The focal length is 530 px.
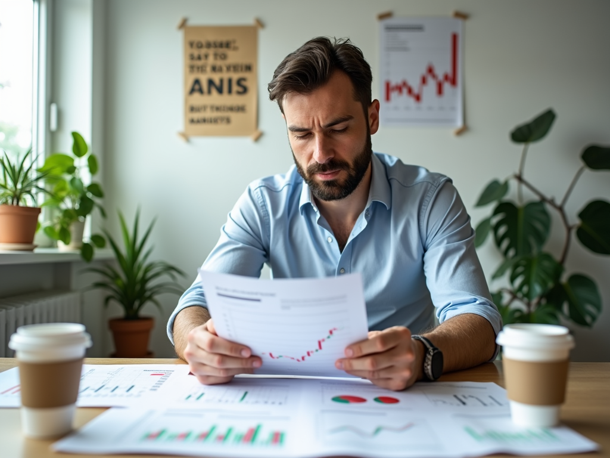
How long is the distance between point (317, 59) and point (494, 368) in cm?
91

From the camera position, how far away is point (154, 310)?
2967 mm

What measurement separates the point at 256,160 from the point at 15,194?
124 cm

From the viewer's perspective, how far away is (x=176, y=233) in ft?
9.69

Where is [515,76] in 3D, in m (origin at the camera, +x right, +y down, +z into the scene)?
(1.17, -0.85, 2.92)

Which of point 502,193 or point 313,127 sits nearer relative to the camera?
point 313,127

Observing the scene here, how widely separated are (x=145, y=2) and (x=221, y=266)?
7.05 ft

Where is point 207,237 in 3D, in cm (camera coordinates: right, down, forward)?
(-55, 5, 295)

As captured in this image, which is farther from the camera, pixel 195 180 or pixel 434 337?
pixel 195 180

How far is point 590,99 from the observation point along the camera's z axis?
291cm

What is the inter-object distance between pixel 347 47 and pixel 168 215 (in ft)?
5.72

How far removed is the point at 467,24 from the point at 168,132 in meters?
1.75

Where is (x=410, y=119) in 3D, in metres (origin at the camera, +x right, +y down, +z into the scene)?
(0.59, -0.61, 2.92)

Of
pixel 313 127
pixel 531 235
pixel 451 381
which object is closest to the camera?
pixel 451 381

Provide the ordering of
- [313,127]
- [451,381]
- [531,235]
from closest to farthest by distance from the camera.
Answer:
1. [451,381]
2. [313,127]
3. [531,235]

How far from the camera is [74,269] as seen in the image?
8.67 ft

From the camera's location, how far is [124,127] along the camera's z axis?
2957 millimetres

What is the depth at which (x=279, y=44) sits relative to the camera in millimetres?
2912

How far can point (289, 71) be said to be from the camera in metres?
1.43

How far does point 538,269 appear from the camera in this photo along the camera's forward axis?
251 cm

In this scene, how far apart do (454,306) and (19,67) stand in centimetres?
232

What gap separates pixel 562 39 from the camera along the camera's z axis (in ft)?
9.52
